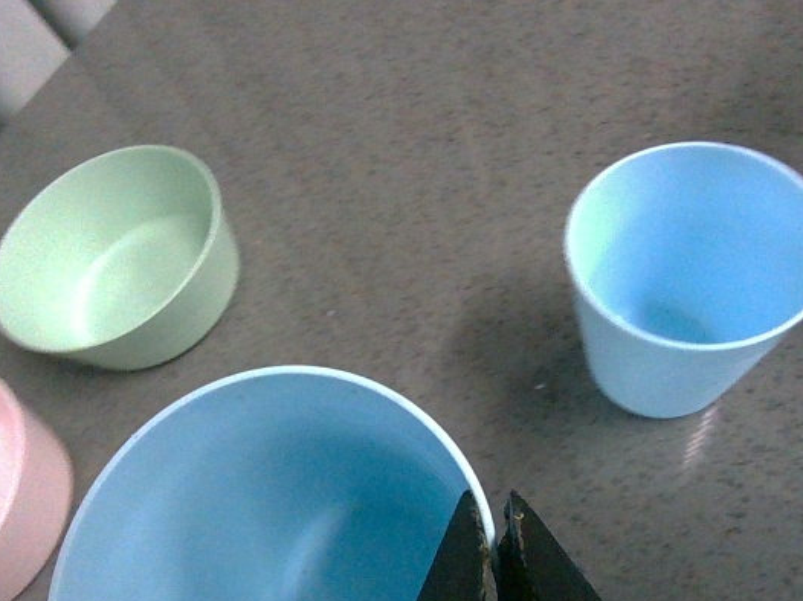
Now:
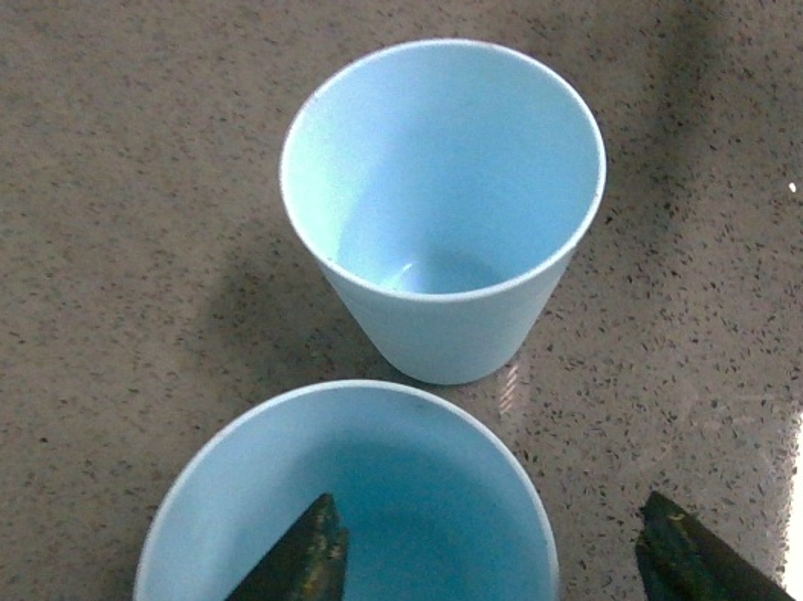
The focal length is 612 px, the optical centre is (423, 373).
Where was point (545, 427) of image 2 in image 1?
[749, 459]
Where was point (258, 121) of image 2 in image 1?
[485, 190]
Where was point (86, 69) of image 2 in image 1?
[340, 148]
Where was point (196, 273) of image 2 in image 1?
[439, 316]
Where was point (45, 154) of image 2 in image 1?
[311, 217]
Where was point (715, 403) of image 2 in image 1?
out of view
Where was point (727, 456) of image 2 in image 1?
out of view
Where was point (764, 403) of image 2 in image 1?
out of view
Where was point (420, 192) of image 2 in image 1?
[647, 257]
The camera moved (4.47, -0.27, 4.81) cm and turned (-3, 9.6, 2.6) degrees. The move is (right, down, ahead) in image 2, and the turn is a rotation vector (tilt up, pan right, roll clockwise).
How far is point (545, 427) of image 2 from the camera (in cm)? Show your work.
In image 1: (749, 459)
Lens distortion: small
Corrected for the turn = (749, 459) rotated by (3, -9.6, -2.6) degrees = (628, 410)
Shift in x = 628 - 545 = 83 px
Pixels from centre = 628 - 423 = 205 px
Depth = (focal length * move right - pixels from centre * move ahead) / shift = (612 * 4.47 - 205 * 4.81) / 83 = (2735.64 - 986.05) / 83 = 1749.59 / 83 = 21.1 cm
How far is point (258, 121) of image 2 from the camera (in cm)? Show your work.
In image 1: (485, 190)
Lens distortion: small
Corrected for the turn = (485, 190) rotated by (3, -9.6, -2.6) degrees = (373, 154)
Shift in x = 373 - 258 = 115 px
Pixels from centre = 373 - 423 = -50 px
Depth = (focal length * move right - pixels from centre * move ahead) / shift = (612 * 4.47 - (-50) * 4.81) / 115 = (2735.64 - (-240.5)) / 115 = 2976.14 / 115 = 25.9 cm
